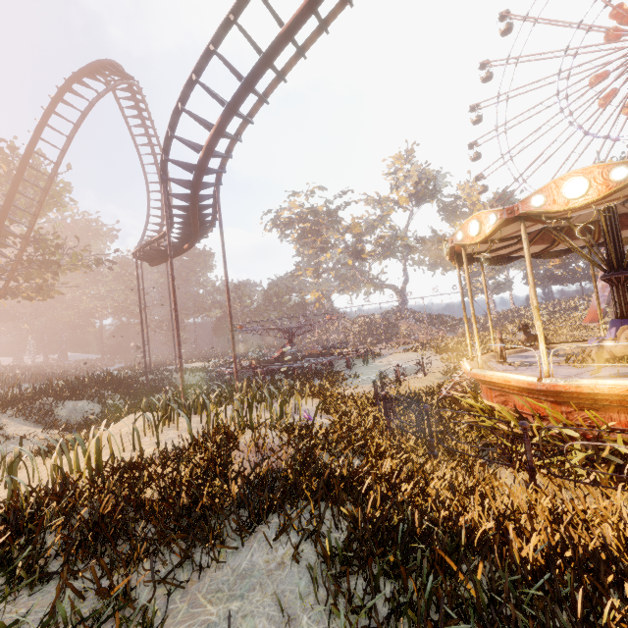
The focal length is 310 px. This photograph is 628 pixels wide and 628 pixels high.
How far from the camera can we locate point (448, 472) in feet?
21.1

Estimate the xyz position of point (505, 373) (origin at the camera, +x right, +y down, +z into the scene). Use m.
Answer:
(4.34, 1.34, 7.10)

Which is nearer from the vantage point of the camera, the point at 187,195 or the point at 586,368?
the point at 586,368

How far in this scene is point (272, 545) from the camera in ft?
11.7

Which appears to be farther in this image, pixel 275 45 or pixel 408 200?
pixel 408 200

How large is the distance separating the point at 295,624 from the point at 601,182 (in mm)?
7485

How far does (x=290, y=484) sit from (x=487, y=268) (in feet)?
266

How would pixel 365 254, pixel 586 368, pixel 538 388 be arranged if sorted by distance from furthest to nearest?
pixel 365 254
pixel 586 368
pixel 538 388

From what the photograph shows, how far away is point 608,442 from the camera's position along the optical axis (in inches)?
217

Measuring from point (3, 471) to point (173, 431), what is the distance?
4002mm

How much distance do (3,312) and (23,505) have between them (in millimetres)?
68713

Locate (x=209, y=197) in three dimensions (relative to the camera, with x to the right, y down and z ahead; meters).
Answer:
(-4.50, -5.01, 13.53)

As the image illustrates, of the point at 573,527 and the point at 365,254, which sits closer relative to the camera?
the point at 573,527

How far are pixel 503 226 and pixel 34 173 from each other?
108ft

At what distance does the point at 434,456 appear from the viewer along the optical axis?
22.1ft

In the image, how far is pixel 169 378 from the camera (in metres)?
26.3

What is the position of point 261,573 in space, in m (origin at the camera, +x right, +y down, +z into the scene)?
(-0.53, 2.64, 3.19)

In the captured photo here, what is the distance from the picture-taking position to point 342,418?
30.1ft

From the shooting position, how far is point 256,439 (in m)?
6.25

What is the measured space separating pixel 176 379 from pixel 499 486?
2505cm

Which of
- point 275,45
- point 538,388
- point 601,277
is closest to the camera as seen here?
point 538,388

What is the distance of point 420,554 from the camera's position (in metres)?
2.94

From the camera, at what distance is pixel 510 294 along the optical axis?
77750 millimetres
